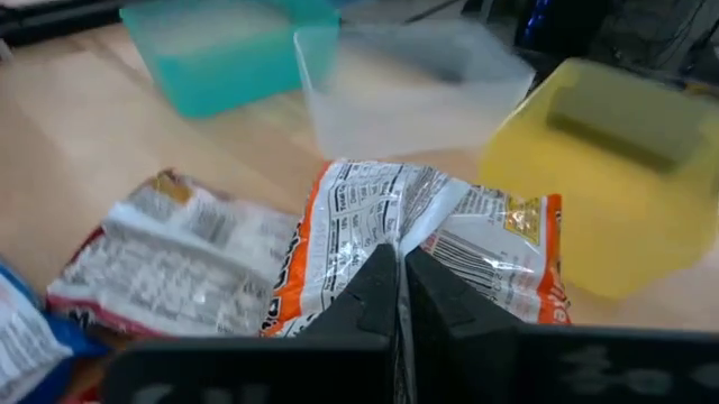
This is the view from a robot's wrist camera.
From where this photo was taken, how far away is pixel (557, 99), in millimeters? roughly 328 mm
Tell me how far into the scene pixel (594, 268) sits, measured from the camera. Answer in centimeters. roughly 22.5 cm
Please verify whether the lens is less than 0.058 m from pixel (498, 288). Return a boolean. false
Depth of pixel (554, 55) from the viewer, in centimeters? roughly 232.4 cm
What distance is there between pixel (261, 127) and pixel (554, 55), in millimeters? roughly 2550 mm
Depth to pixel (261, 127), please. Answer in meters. roughly 0.343 m
